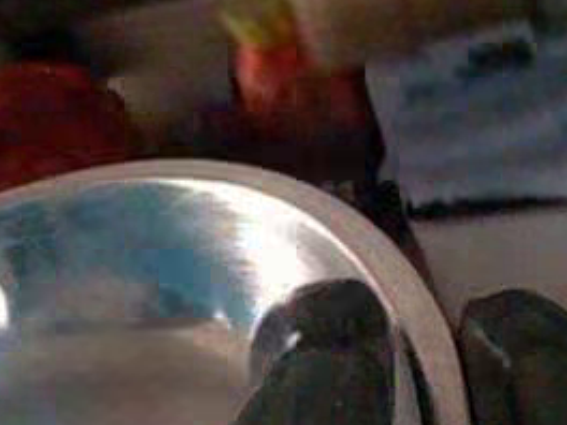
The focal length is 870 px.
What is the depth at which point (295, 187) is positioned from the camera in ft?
0.476

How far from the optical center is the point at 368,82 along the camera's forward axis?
3.987ft

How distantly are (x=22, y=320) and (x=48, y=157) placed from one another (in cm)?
78.8

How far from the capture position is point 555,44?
3.644 feet

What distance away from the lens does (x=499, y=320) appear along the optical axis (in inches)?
3.54

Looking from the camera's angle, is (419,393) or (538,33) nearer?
(419,393)

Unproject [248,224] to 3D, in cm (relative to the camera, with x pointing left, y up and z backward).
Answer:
(0.6, -0.2, -14.9)

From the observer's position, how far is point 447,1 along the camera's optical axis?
3.668 feet

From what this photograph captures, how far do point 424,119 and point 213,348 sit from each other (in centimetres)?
95.9

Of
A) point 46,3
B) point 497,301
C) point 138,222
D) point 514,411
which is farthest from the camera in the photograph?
point 46,3

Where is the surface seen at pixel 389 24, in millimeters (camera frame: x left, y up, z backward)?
(-142, 246, -1156)

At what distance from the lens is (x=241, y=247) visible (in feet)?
0.499

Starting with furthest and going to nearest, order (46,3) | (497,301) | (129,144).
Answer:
(129,144)
(46,3)
(497,301)

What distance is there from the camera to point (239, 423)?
0.241 feet

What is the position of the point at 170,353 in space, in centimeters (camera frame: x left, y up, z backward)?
(2.2, -2.7, -16.7)

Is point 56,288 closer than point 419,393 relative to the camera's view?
No

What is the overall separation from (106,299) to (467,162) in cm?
87.6

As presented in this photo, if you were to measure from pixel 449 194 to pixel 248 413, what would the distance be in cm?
94.1

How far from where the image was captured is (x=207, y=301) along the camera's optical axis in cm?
16.3

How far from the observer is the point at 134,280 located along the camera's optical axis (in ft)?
0.557

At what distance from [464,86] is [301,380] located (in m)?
1.080

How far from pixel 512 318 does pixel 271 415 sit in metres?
0.032
